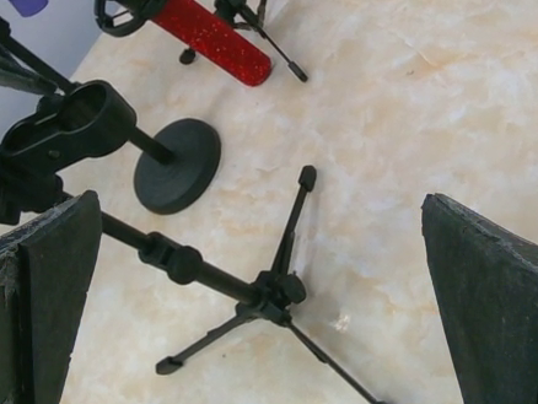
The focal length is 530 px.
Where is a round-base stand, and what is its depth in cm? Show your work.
Position in the image: (178, 165)
Opposite edges: (147, 207), (208, 124)
Span in pixels = sqrt((208 - 147)^2 + (207 - 124)^2) = 103 px
True span ≈ 10.7 cm
Depth = focal length * true span / span in pixels = 530 * 10.7 / 103 = 55.1 cm
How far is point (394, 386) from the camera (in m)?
0.348
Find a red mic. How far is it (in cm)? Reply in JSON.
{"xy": [184, 17], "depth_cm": 48.9}
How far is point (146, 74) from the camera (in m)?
0.707
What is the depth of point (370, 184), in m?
0.435
